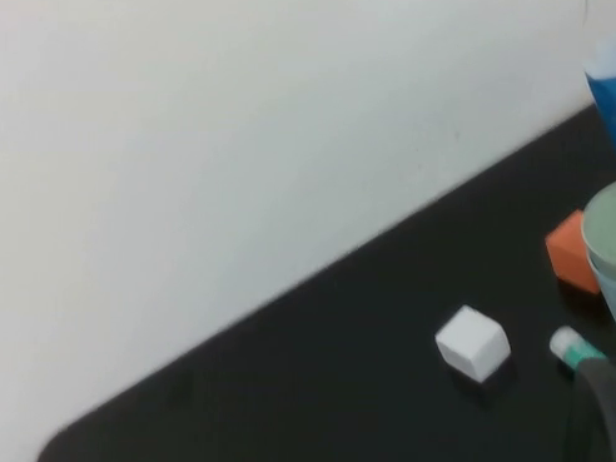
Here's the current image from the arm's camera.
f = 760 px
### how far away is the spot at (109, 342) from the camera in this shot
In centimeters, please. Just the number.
65

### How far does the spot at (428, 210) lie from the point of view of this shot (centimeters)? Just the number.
70

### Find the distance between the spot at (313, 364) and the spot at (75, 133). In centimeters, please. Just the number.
25

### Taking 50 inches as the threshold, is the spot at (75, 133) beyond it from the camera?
Nope

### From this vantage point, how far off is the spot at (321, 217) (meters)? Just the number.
0.67

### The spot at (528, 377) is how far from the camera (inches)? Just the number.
20

